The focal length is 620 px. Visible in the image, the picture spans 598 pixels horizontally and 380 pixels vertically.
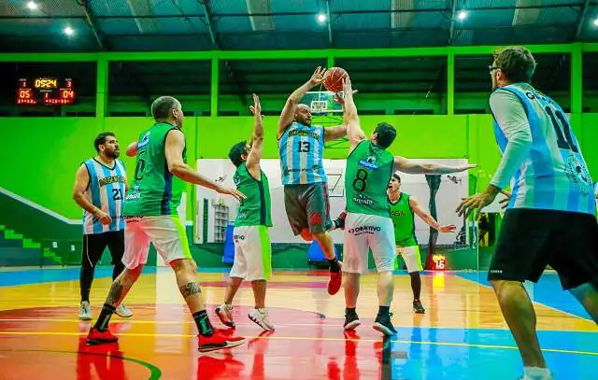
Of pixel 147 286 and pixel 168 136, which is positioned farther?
pixel 147 286

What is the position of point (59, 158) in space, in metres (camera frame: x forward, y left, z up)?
(23.50, 9.09, 1.21)

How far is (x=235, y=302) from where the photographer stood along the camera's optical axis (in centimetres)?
881

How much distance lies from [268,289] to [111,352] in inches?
278

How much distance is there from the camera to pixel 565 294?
10633mm

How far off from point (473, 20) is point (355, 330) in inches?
734

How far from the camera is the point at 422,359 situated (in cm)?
455

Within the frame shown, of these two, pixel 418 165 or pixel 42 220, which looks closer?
pixel 418 165

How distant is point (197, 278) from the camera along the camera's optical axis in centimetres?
1543

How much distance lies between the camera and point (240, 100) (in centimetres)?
2659

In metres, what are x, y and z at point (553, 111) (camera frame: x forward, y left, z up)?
(3.63, -1.49, 0.46)

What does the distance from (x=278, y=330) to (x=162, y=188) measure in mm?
1989

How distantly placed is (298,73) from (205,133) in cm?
474

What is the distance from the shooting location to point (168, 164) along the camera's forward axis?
15.9 ft

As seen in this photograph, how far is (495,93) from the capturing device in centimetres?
362

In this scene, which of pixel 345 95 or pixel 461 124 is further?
pixel 461 124

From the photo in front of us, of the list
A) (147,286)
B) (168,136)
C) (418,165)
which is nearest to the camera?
(168,136)

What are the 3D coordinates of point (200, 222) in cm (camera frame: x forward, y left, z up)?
(2191, 349, -116)

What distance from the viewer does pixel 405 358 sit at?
460cm

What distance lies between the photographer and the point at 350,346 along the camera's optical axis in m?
5.07

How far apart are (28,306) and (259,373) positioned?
208 inches

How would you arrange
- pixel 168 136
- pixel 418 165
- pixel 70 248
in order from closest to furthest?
1. pixel 168 136
2. pixel 418 165
3. pixel 70 248

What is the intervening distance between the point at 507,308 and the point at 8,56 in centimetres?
2475
